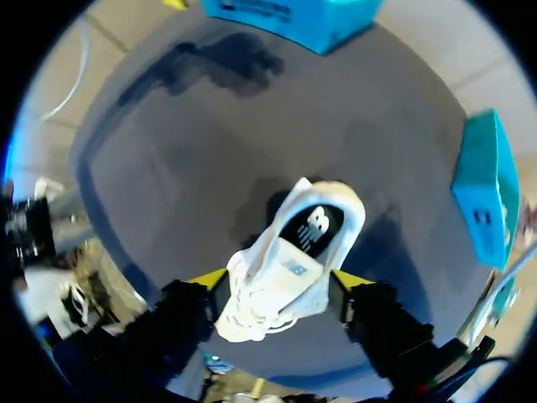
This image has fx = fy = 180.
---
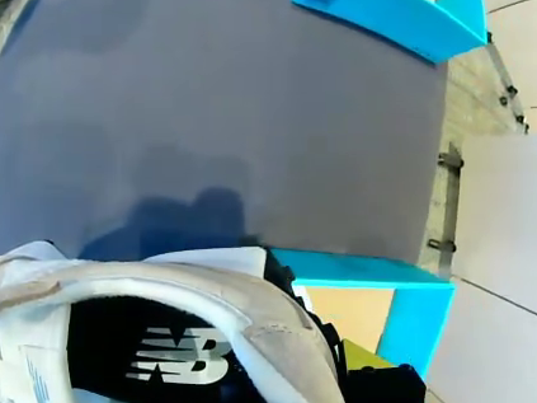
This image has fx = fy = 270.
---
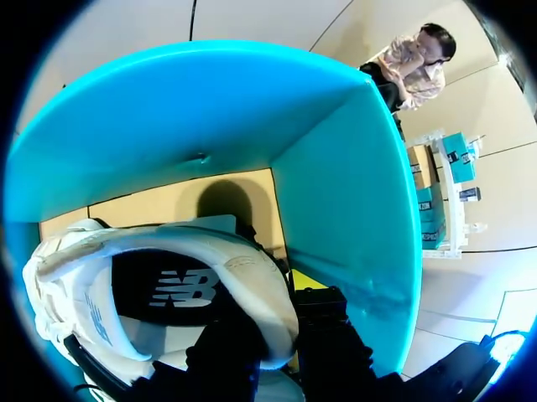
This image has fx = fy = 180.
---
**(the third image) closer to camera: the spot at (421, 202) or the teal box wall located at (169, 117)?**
The teal box wall located at (169, 117).

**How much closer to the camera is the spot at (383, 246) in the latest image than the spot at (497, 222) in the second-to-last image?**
89.3 centimetres.

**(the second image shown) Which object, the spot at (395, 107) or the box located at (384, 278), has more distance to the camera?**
The spot at (395, 107).

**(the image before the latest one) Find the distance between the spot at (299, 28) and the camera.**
37.0 centimetres.

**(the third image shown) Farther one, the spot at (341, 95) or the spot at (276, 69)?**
The spot at (341, 95).

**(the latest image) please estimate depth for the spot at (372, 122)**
6.2 centimetres.

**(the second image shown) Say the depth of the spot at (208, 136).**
36.8 centimetres.

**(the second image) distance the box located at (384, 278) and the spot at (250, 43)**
38.7 centimetres.

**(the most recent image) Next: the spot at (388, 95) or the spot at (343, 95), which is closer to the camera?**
The spot at (343, 95).

